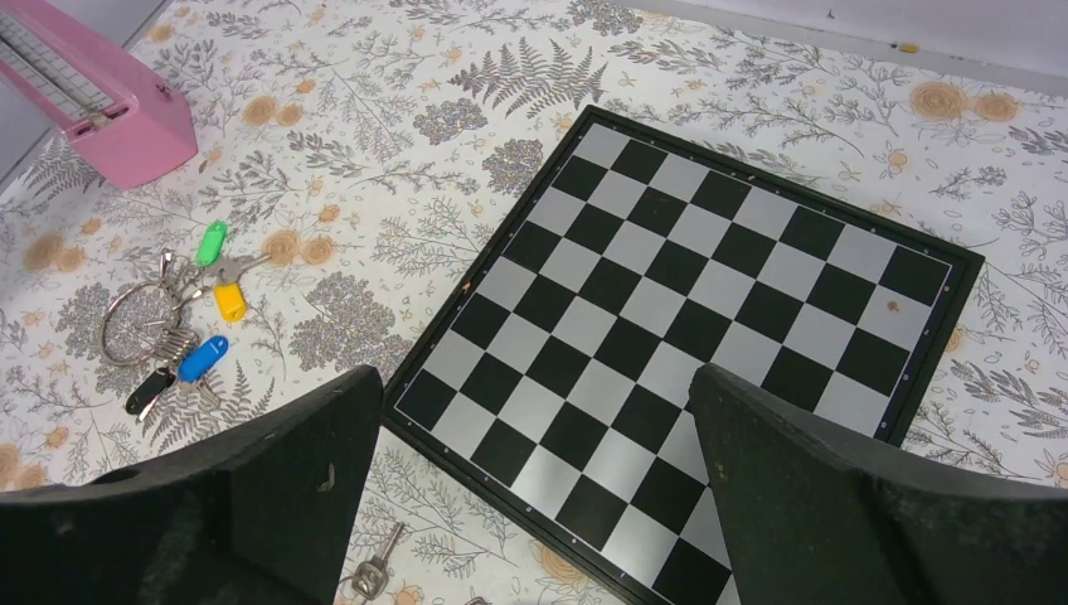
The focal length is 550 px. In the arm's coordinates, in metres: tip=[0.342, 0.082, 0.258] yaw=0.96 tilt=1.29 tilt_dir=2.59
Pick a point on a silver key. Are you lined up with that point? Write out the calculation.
Silver key: pixel (372, 574)
Where the gripper would land, going straight down: (605, 474)
Offset right in the image ≈ -0.168 m
Offset up in the image ≈ -0.062 m
Image right, in the arm's axes = (cos(yaw), sin(yaw)) = (cos(0.96), sin(0.96)) = (0.574, 0.819)
Image up, in the arm's axes = (-sin(yaw), cos(yaw)) = (-0.819, 0.574)
Move = offset right × image right + offset up × image up = -0.168 × (0.574, 0.819) + (-0.062) × (-0.819, 0.574) = (-0.046, -0.173) m
New position = tip + move = (0.342, 0.082) + (-0.046, -0.173) = (0.296, -0.091) m
Length of the move = √((-0.046)² + (-0.173)²) = 0.179 m
Lined up (within 0.02 m)? 0.179 ≥ 0.02, so no
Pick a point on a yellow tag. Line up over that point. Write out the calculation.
Yellow tag: pixel (228, 293)
Where the gripper would land, going straight down: (605, 474)
Offset right in the image ≈ -0.334 m
Offset up in the image ≈ 0.167 m
Image right, in the arm's axes = (cos(yaw), sin(yaw)) = (cos(0.96), sin(0.96)) = (0.574, 0.819)
Image up, in the arm's axes = (-sin(yaw), cos(yaw)) = (-0.819, 0.574)
Move = offset right × image right + offset up × image up = -0.334 × (0.574, 0.819) + 0.167 × (-0.819, 0.574) = (-0.328, -0.178) m
New position = tip + move = (0.342, 0.082) + (-0.328, -0.178) = (0.014, -0.096) m
Length of the move = √((-0.328)² + (-0.178)²) = 0.373 m
Lined up already (within 0.02 m)? 0.373 ≥ 0.02, so no
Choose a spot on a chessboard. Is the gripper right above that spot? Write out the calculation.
Chessboard: pixel (669, 264)
Where the gripper would land, going straight down: (605, 474)
Offset right in the image ≈ 0.055 m
Offset up in the image ≈ 0.148 m
Image right, in the arm's axes = (cos(yaw), sin(yaw)) = (cos(0.96), sin(0.96)) = (0.574, 0.819)
Image up, in the arm's axes = (-sin(yaw), cos(yaw)) = (-0.819, 0.574)
Move = offset right × image right + offset up × image up = 0.055 × (0.574, 0.819) + 0.148 × (-0.819, 0.574) = (-0.090, 0.130) m
New position = tip + move = (0.342, 0.082) + (-0.090, 0.130) = (0.252, 0.212) m
Length of the move = √((-0.090)² + 0.130²) = 0.158 m
Lined up (within 0.02 m)? 0.158 ≥ 0.02, so no
